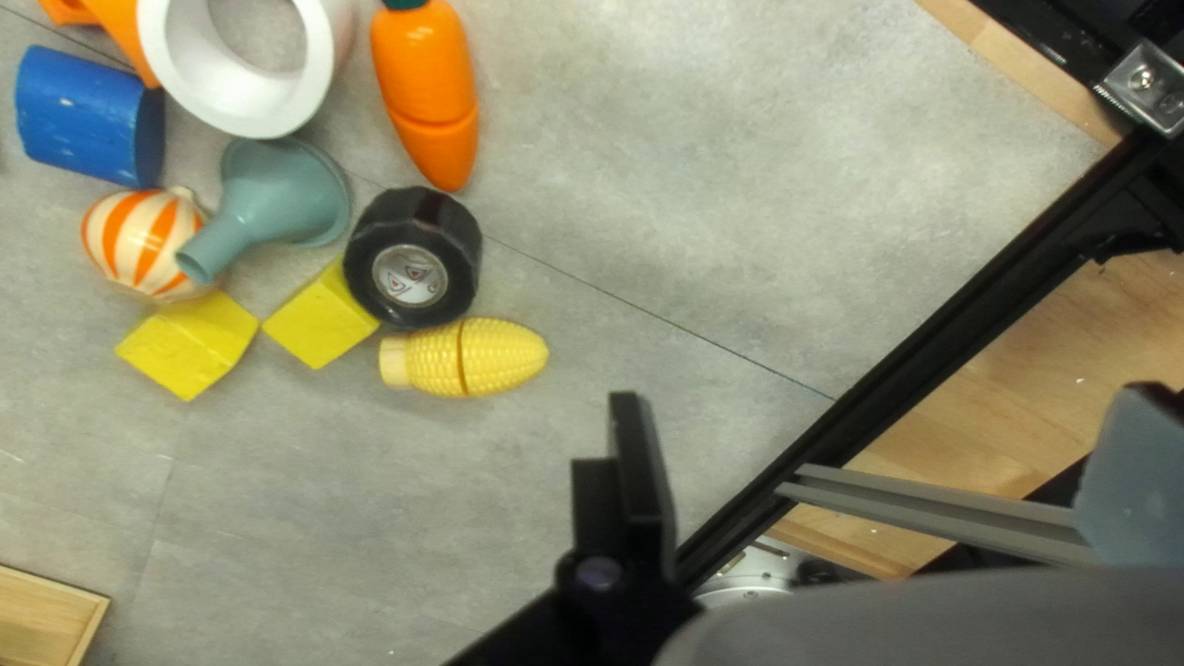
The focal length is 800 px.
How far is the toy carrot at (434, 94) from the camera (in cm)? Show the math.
Real span: about 3.4 cm
Edges: (384, 105), (475, 86)
Span in the image = sqrt((475 - 384)^2 + (105 - 86)^2) = 93 px
Depth = focal length * real span / span in the image = 800 * 3.4 / 93 = 29.2 cm
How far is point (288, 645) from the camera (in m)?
0.62
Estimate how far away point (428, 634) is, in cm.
60.4
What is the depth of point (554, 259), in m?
0.37
